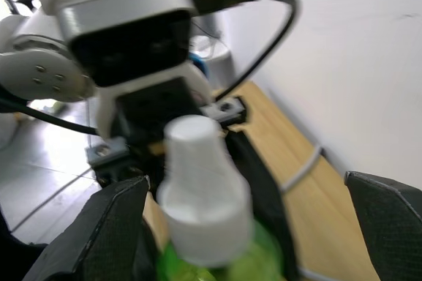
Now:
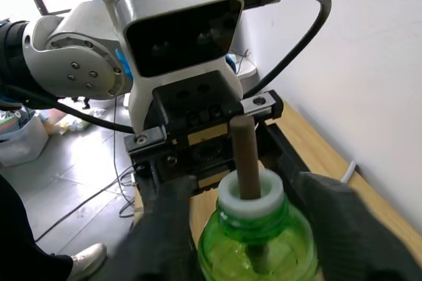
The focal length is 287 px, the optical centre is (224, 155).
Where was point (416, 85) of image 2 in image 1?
[370, 76]
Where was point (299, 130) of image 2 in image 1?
[270, 115]
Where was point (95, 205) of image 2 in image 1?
[72, 191]
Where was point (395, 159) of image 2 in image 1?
[354, 143]
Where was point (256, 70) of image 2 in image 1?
[229, 53]
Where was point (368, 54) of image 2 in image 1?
[329, 44]
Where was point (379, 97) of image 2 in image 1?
[340, 86]
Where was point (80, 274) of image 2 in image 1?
hidden
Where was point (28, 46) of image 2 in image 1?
out of view
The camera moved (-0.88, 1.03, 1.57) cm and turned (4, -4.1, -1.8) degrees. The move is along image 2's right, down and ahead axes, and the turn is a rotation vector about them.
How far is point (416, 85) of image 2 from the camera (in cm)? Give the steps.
Same point in image 1: (370, 76)
Lens distortion: small
Without the rotation = (370, 76) rotated by (-4, 4.1, 1.8) degrees = (396, 99)
Shift in x = 396 - 416 = -20 px
Pixels from centre = 396 - 224 = 172 px
Depth = (focal length * move right - pixels from centre * move ahead) / shift = (287 * (-0.88) - 172 * 1.57) / (-20) = (-252.56 - 270.04) / (-20) = -522.6 / (-20) = 26.1 cm
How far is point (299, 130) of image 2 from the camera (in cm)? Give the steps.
Same point in image 1: (270, 115)
Lens distortion: small
Without the rotation = (270, 115) rotated by (-4, 4.1, 1.8) degrees = (292, 137)
Shift in x = 292 - 299 = -7 px, too small to triangulate
Estimated depth ~ 47.9 cm
